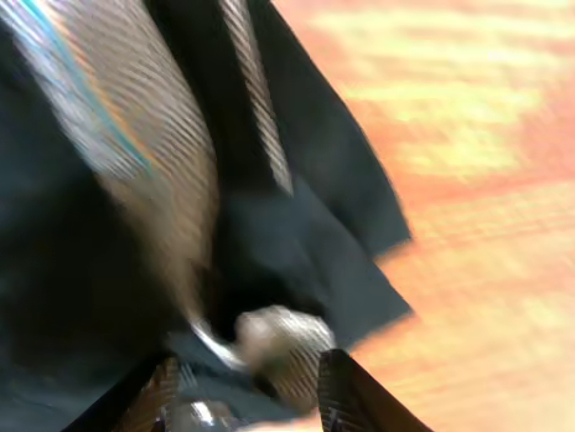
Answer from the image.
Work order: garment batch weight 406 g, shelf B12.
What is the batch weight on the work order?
406 g

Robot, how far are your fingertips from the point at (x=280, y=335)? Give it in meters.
Looks like 0.054 meters.

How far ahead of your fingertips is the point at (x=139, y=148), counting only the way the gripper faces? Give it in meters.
0.048 meters more.

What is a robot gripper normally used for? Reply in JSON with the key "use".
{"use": "grasping and holding objects"}

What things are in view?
A dark piece of fabric with grey parts, a wood-look surface, and the dark tips of a gripper.

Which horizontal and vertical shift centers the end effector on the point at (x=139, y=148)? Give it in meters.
Slide 0.033 meters to the left and 0.041 meters up.

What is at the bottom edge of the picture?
Two dark, ridged gripper fingertips are there.

